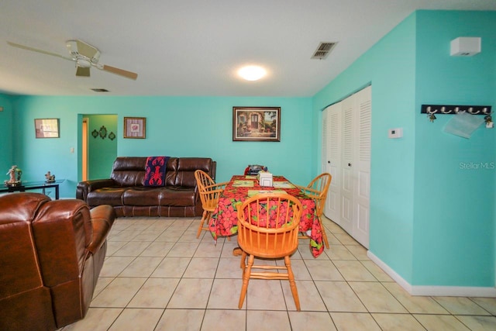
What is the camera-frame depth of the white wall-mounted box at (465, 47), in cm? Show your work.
Edge pixels: (449, 46), (481, 46)
Actual size across the view ≈ 25.0 cm
Size in the image = 481 - 449 = 32 px
Focal length ≈ 200 px
Distance = focal length * actual size / size in the image = 200 * 25.0 / 32 = 156.2 cm
